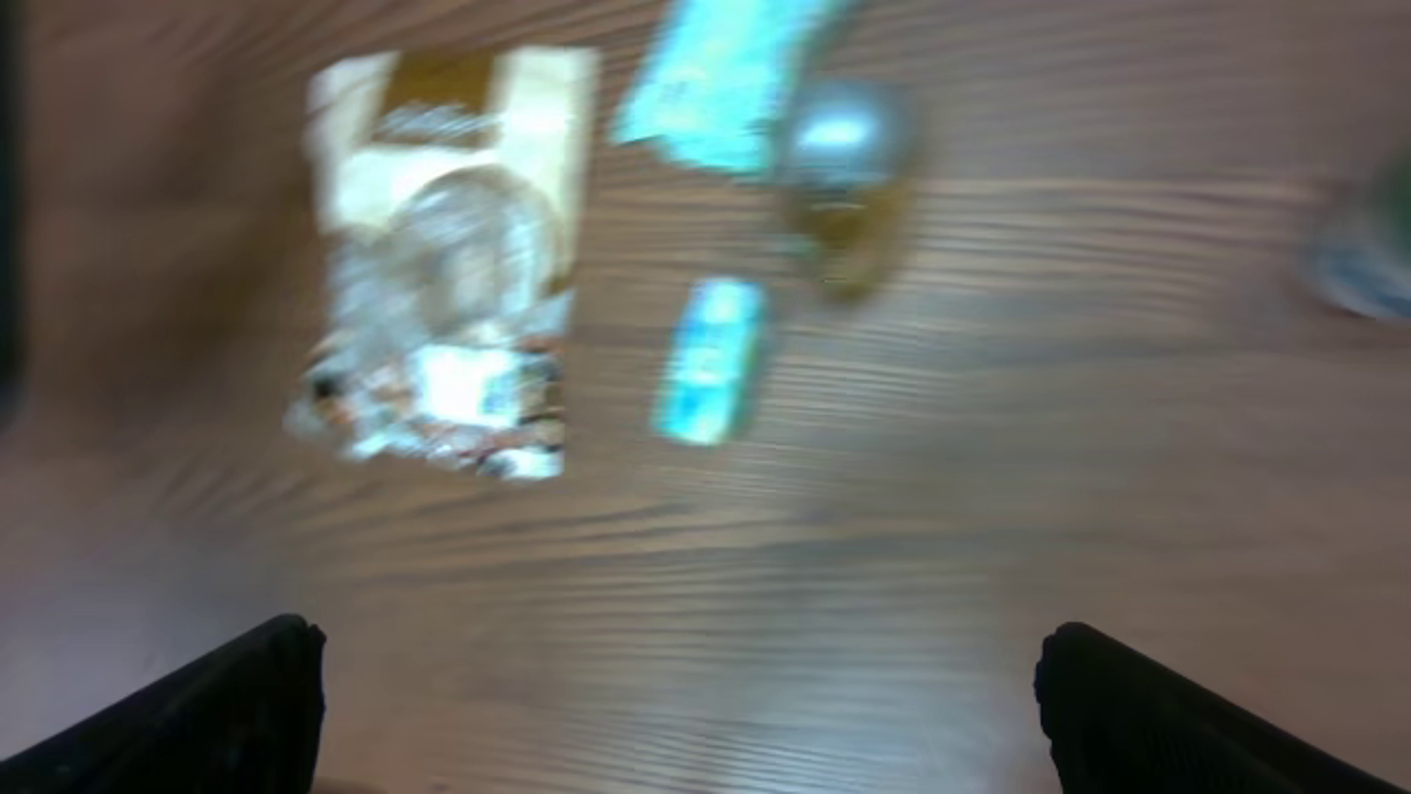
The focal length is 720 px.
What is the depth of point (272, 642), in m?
0.084
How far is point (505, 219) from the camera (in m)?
0.376
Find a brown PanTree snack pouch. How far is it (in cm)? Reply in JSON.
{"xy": [448, 133], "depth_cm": 37.1}
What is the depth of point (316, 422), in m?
0.371
